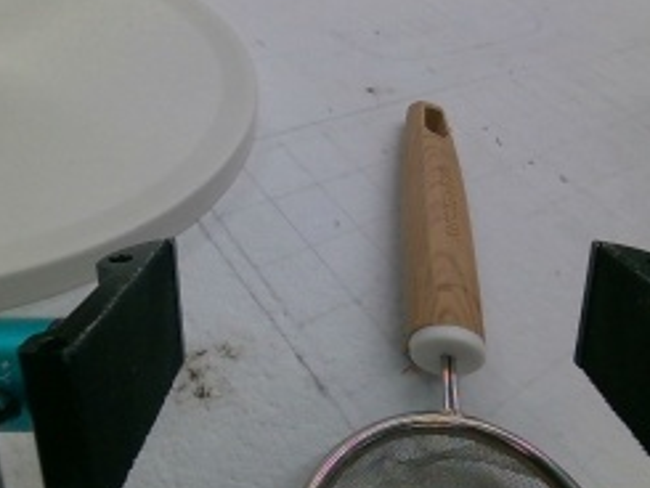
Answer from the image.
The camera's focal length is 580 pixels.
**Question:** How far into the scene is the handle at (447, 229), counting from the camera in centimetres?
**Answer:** 17.1

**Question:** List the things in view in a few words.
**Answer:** Strainer, round off-white object, gripper fingers, white surface

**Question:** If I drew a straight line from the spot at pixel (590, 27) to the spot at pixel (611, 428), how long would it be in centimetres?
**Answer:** 28.9

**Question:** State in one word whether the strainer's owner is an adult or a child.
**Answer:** Unknown

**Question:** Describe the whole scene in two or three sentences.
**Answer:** A mesh strainer with a wood-look handle lies on a scuffed white surface marked with faint lines, its mesh end cut off by the bottom of the photo. Part of a round, off-white object is at the upper left. Dark gripper fingers show at the left and right edges, with a teal part beside the left one.

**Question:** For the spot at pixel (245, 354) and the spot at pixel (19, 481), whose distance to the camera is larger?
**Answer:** spot at pixel (245, 354)

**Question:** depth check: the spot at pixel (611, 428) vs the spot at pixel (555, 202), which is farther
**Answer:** spot at pixel (555, 202)

